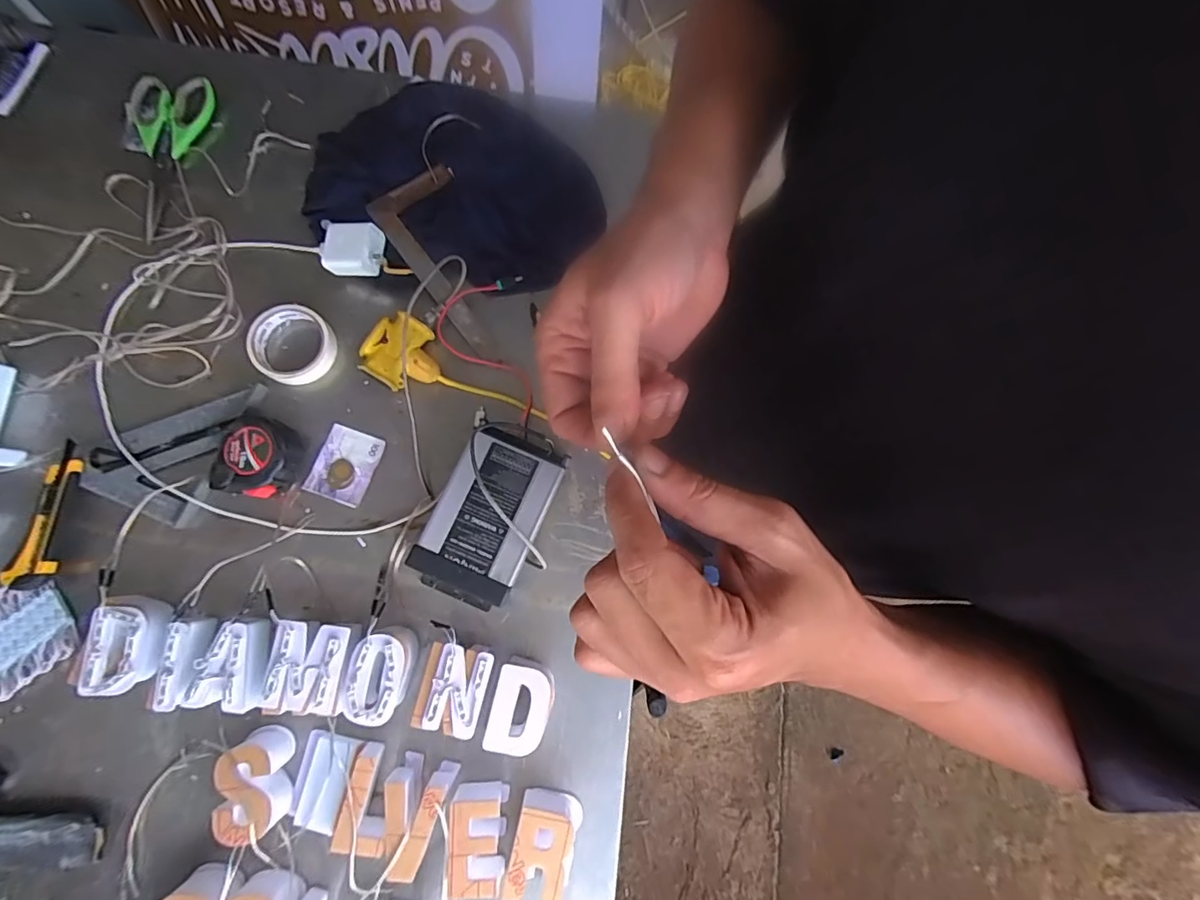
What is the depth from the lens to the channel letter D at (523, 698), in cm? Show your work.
Edges: (532, 662), (508, 756)
Physical size across the view ≈ 10.1 cm
Apparent size = √((532 - 508)² + (756 - 662)²) = 97 px
Focal length ≈ 520 px
Depth = focal length × physical size / apparent size = 520 × 10.1 / 97 = 54.1 cm
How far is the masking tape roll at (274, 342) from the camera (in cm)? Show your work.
Edges: (245, 345), (337, 345)
Physical size across the view ≈ 10.7 cm
Apparent size = 337 - 245 = 92 px
Depth = focal length × physical size / apparent size = 520 × 10.7 / 92 = 60.5 cm
